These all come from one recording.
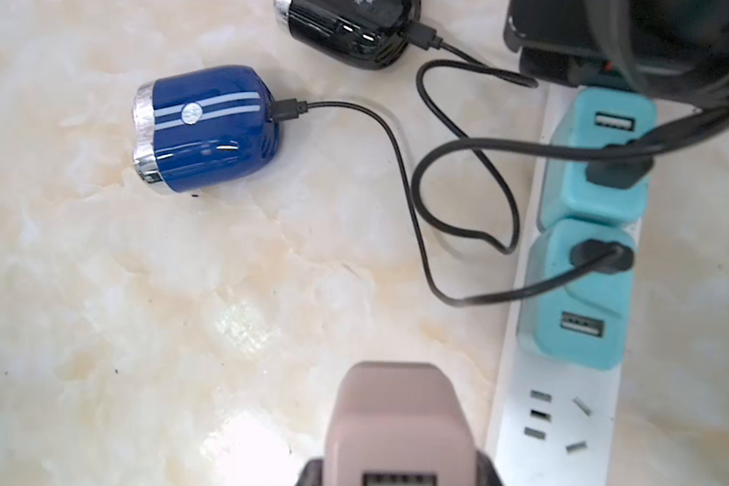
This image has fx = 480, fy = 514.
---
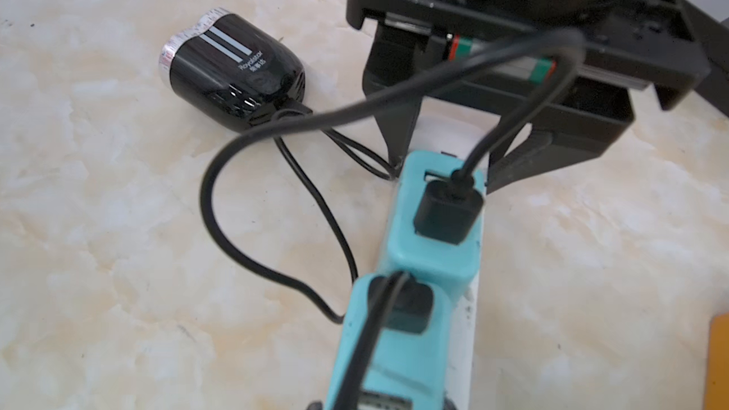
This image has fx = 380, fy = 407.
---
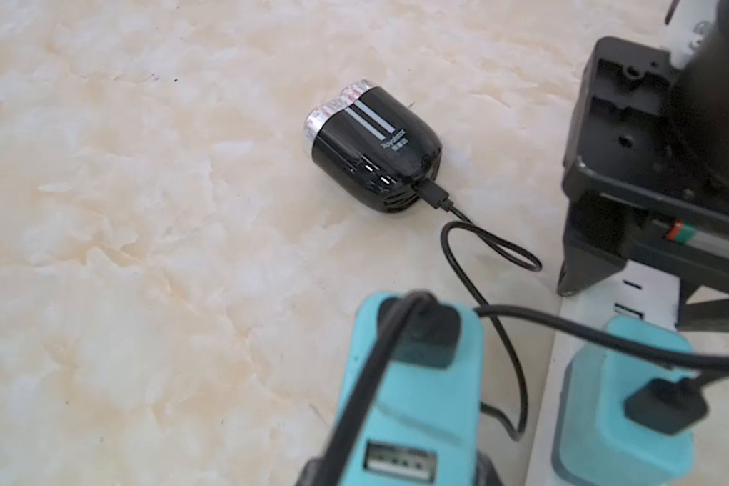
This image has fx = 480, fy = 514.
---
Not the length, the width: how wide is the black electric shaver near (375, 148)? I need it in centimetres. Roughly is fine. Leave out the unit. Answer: 6
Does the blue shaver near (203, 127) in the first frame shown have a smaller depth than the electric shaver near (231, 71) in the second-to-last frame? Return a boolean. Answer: False
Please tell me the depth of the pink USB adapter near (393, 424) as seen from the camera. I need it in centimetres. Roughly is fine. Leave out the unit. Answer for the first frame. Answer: 8
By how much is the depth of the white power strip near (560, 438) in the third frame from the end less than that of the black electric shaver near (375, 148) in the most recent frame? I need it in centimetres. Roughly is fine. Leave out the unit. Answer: 6
